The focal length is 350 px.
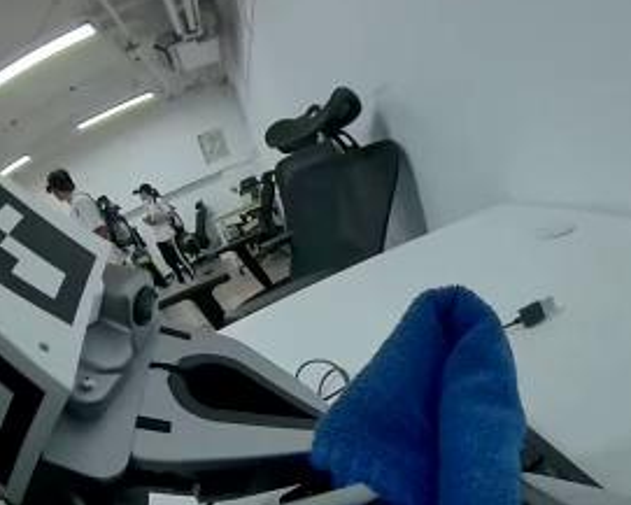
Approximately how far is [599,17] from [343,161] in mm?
845

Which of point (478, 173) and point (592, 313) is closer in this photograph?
point (592, 313)

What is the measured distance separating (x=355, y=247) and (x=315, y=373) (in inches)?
30.75

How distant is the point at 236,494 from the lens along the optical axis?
14.8 centimetres

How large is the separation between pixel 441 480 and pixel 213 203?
242.11 inches

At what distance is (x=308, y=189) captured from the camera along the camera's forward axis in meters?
1.256

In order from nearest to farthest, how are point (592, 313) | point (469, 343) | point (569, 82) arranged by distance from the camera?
point (469, 343)
point (592, 313)
point (569, 82)

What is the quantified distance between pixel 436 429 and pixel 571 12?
1.644ft

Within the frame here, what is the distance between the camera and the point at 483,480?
0.222 ft

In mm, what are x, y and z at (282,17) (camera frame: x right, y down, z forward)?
(-234, -1133, 1693)

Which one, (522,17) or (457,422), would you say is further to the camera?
(522,17)

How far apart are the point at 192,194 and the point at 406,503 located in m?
6.241

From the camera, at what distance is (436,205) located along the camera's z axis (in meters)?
0.872

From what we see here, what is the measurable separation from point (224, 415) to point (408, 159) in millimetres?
885

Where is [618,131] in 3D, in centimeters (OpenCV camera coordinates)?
(34.3, -16.6, 31.0)

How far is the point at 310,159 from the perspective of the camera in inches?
48.82

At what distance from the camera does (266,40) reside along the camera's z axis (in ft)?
7.261

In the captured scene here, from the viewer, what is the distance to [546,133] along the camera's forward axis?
0.436m

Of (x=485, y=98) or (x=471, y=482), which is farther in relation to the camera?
(x=485, y=98)

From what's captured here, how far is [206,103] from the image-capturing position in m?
5.637

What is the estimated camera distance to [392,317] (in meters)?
0.357

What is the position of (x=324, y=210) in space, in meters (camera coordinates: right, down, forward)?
(0.027, -0.135, 1.193)

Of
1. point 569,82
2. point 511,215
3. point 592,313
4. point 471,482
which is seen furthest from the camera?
point 511,215
